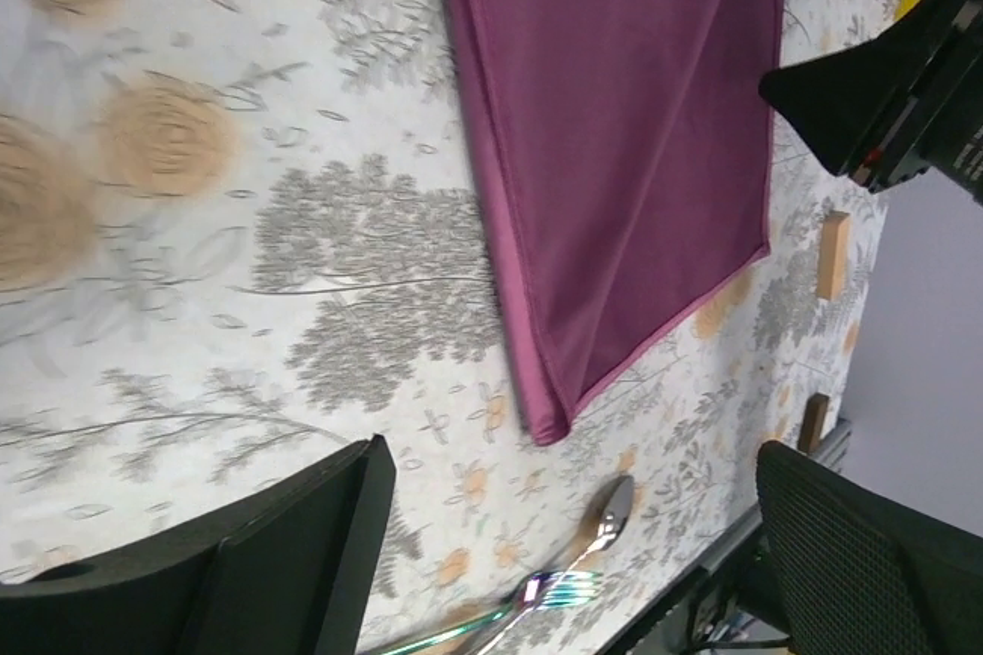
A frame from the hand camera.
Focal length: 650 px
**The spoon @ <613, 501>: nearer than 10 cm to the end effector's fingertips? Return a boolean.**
False

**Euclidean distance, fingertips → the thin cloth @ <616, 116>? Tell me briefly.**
Around 19.5 cm to the thin cloth.

